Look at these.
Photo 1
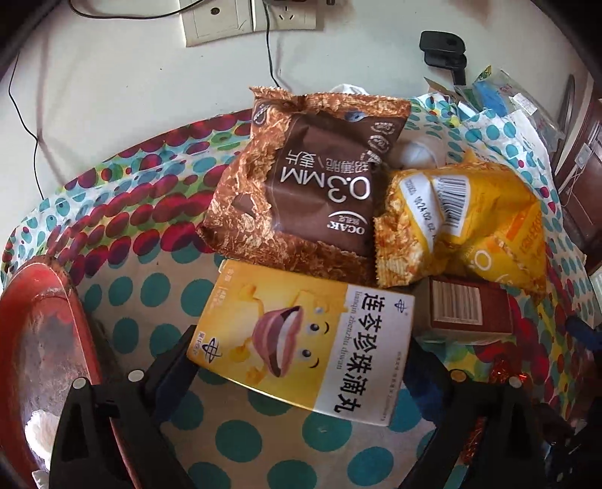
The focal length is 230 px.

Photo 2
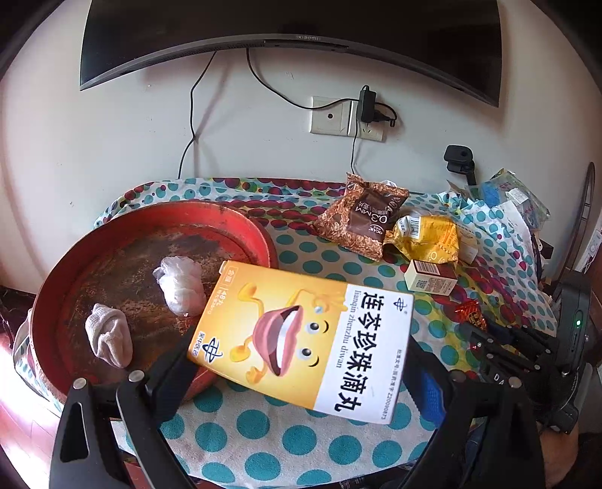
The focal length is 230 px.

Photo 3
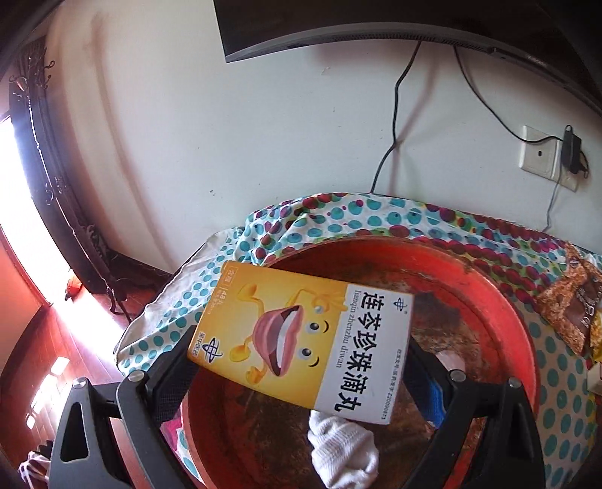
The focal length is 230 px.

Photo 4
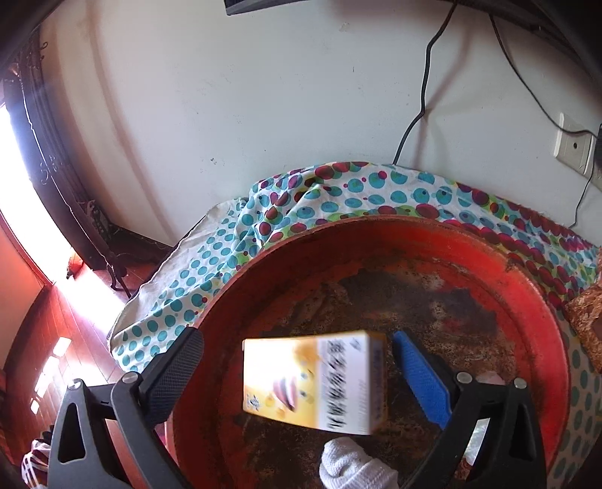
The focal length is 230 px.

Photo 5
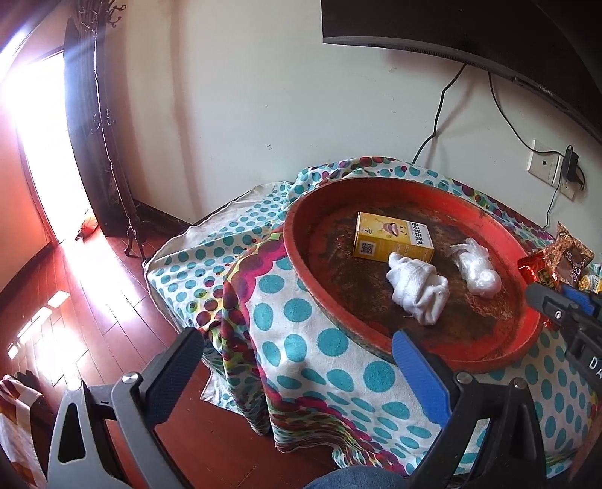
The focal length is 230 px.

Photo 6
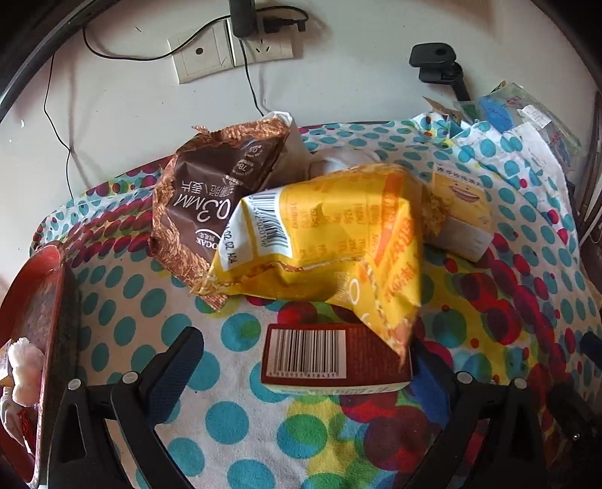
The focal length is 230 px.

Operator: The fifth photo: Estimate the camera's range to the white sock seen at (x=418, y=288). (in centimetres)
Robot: approximately 16.8 cm
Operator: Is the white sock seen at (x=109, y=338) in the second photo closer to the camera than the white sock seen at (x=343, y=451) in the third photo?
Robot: no
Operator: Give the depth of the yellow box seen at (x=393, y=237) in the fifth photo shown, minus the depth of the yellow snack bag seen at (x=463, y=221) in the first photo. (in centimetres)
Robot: 13.7 cm
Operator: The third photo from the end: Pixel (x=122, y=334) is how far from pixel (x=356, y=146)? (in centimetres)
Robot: approximately 59.2 cm
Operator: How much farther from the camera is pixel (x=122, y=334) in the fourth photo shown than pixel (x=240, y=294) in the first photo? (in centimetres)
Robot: 26.8 cm
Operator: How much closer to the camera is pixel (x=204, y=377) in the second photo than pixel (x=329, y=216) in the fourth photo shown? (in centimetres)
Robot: 16.4 cm
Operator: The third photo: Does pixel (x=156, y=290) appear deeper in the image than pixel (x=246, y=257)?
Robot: yes
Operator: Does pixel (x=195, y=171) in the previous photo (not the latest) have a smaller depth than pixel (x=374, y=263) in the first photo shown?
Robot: no
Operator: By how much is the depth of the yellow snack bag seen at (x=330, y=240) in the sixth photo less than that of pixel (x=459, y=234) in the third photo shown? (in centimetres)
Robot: 22.1 cm
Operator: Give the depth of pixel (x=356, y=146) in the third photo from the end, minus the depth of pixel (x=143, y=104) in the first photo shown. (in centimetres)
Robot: 16.3 cm
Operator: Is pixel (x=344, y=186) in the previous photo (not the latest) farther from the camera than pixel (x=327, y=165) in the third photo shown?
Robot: no
